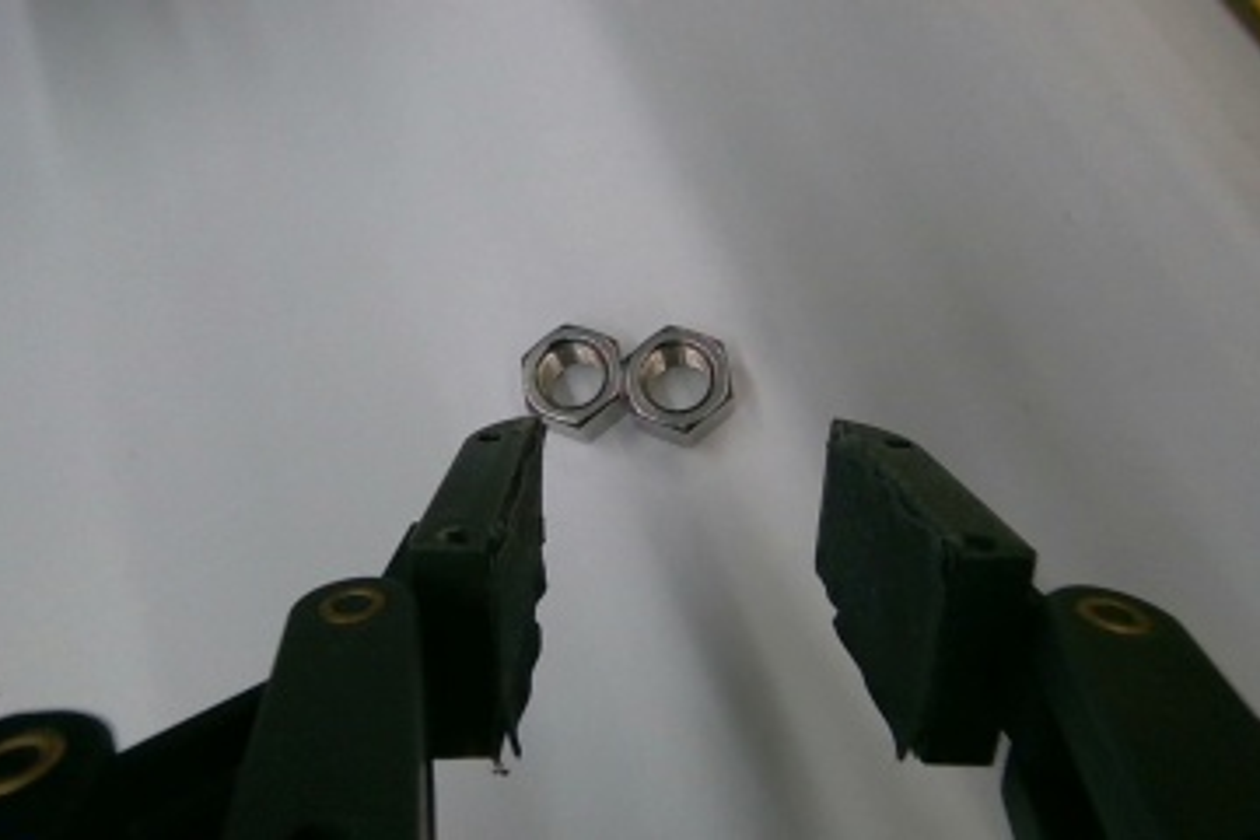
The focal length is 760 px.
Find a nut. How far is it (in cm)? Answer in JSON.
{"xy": [677, 348], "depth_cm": 16.0}
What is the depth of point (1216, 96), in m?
0.166
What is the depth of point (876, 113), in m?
0.177
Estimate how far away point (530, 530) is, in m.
0.093
